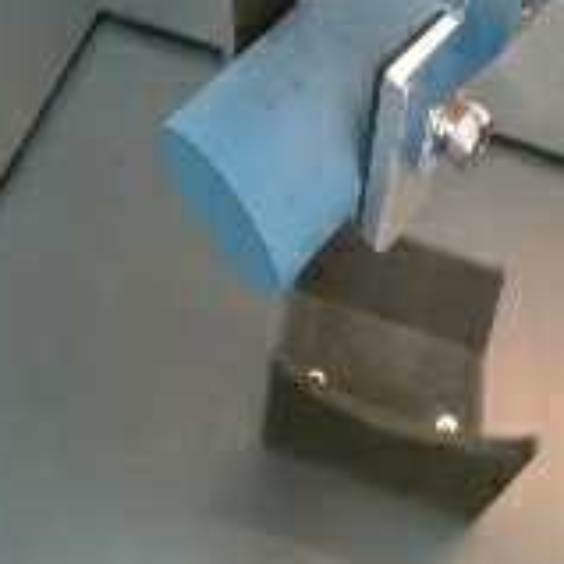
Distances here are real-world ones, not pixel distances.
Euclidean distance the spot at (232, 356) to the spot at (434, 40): 236mm
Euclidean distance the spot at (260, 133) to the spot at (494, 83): 340mm
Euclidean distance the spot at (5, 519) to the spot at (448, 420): 238mm
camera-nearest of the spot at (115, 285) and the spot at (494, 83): The spot at (115, 285)
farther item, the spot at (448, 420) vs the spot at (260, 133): The spot at (448, 420)
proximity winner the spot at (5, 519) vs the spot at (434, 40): The spot at (434, 40)
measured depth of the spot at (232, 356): 333mm
